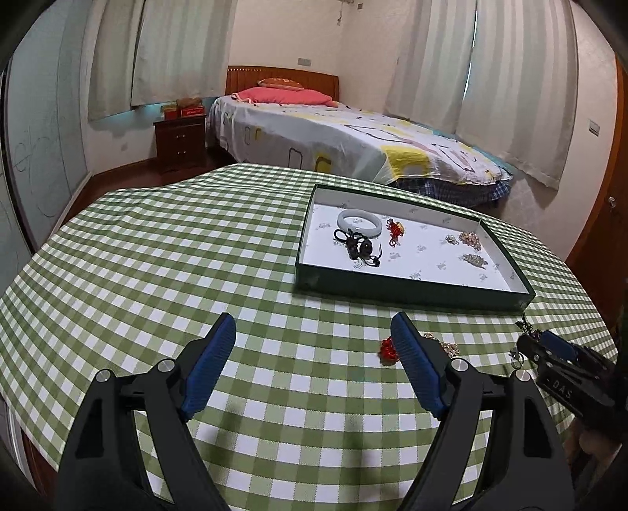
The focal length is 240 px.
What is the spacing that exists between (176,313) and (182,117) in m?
2.010

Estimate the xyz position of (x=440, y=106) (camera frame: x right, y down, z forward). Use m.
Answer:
(1.006, -1.172, 1.472)

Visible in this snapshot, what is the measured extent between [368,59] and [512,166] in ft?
6.078

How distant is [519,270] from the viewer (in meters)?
0.266

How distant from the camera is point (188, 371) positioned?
0.068 meters

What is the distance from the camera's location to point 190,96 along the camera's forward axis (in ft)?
5.377

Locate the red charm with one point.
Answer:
(387, 348)

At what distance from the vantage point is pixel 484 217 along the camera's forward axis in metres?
0.544

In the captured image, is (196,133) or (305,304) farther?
(196,133)

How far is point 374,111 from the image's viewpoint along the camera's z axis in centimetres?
217.2

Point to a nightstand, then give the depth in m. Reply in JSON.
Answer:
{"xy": [180, 141], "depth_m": 1.647}

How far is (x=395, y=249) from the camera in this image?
0.322m

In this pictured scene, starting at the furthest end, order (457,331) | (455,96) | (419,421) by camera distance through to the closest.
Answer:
(455,96)
(457,331)
(419,421)

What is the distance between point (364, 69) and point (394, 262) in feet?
8.911

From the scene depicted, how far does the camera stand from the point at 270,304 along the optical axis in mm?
225

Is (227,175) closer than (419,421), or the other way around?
(419,421)

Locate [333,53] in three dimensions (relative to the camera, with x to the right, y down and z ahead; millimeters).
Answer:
(236, -2400, 2161)

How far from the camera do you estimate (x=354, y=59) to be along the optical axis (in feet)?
6.861

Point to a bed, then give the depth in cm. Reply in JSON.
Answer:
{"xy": [333, 133], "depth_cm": 69.5}

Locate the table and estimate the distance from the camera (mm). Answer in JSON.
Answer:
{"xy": [156, 256], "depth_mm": 252}

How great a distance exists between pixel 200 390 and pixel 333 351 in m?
0.141
